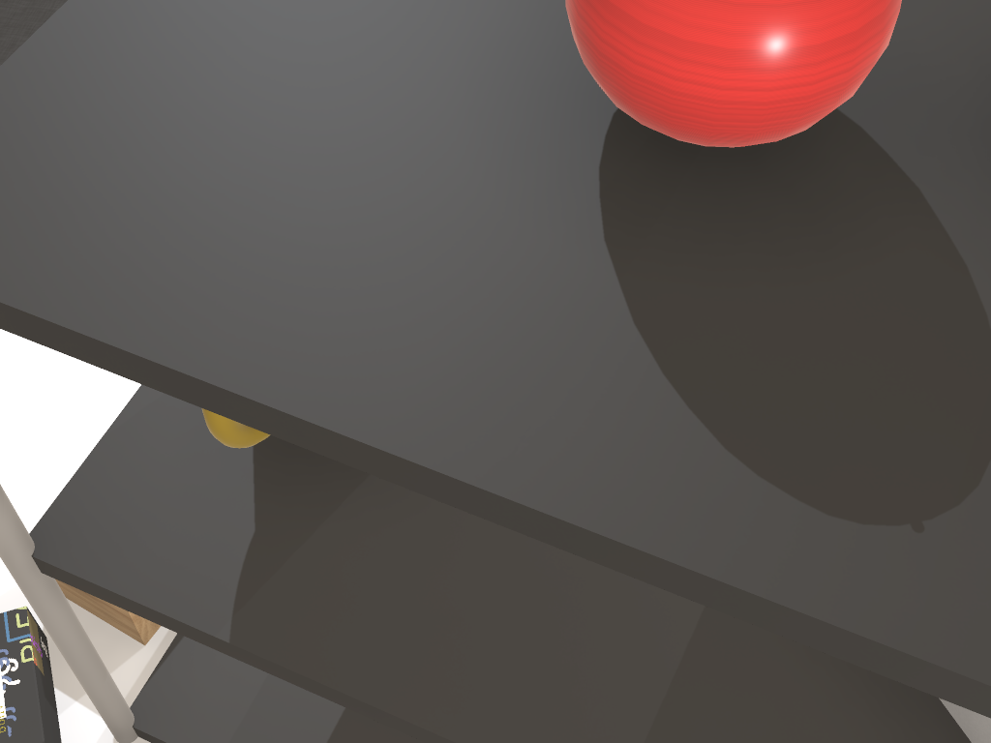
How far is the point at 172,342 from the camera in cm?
29.6

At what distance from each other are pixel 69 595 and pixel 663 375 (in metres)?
0.42

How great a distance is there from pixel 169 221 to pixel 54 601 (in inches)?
8.34

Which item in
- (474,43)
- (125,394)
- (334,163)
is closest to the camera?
(334,163)

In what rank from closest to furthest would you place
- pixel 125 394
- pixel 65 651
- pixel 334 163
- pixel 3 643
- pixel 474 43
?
pixel 334 163 → pixel 474 43 → pixel 65 651 → pixel 3 643 → pixel 125 394

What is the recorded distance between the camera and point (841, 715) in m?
0.41

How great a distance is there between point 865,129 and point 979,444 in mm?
102

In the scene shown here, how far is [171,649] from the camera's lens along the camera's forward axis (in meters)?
0.60

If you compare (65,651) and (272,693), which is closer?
(65,651)

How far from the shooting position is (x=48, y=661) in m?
0.60

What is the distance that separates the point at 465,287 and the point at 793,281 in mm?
80

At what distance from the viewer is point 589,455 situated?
0.917ft

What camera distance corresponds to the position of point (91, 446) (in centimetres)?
68.0

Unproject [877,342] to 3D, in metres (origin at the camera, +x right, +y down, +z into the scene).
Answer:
(0.090, -0.007, 0.299)

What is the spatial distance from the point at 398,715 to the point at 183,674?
214 mm

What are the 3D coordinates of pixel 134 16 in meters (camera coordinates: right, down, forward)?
(-0.104, -0.102, 0.366)

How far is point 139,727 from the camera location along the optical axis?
22.66 inches

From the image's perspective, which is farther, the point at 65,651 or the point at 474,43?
the point at 65,651

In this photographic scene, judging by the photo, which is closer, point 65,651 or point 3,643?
point 65,651

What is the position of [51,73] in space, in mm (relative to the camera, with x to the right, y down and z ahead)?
(-123, -83, 351)

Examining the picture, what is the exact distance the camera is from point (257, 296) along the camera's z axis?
30.5cm

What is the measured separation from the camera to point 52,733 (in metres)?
0.57

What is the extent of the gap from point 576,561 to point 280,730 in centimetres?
20.5
